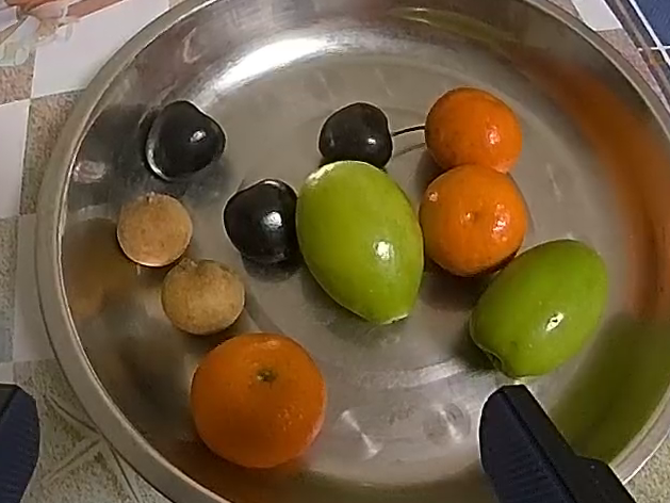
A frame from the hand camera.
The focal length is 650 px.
(1) the spot where the green fruit located at (x=361, y=239) is: what camera-relative move (left/right, up/down, forward/back) gets the orange located at (x=260, y=392) there? Answer in inches.
Solution: 1.2in right; 1.7in up; 0.8in forward.
(2) Considering only width, is the green fruit located at (x=361, y=239) narrow enough to pass between fingers opened to 3in? True or false?
Solution: True.
(3) If the fingers spread to 0.8in, is the orange located at (x=260, y=392) too wide for them? True or false?
Solution: True.
